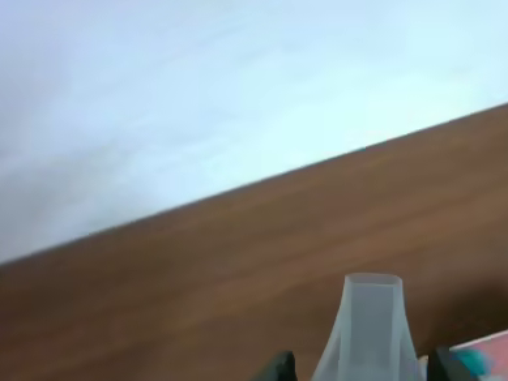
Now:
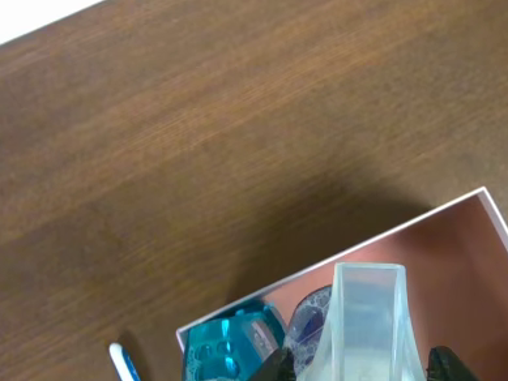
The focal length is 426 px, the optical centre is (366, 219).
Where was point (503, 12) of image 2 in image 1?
out of view
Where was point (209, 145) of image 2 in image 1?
[414, 248]
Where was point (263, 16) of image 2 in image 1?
[455, 170]
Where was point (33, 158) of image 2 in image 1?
[302, 241]
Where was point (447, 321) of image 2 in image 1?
out of view
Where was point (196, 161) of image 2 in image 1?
[405, 257]
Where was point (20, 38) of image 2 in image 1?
[304, 167]
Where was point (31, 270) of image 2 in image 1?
[292, 313]
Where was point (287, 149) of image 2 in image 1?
[467, 257]
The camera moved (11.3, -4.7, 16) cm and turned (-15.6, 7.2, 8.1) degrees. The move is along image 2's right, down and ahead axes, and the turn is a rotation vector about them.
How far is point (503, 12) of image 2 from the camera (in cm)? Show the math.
Match in image 1: out of view, so can't triangulate
Depth by eye ≈ 36.8 cm
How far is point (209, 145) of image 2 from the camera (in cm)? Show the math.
Match in image 1: (414, 248)
Lens distortion: small
Without the rotation = (414, 248) rotated by (15.6, -7.2, -8.1) degrees = (356, 128)
Disparity in x = 356 − 209 = 147 px
Pixels from centre = 356 − 366 = -10 px
Depth = (focal length × move right − pixels from centre × move ahead) / disparity = (426 × 11.3 − (-10) × 16) / 147 = (4813.8 − (-160)) / 147 = 4973.8 / 147 = 33.8 cm
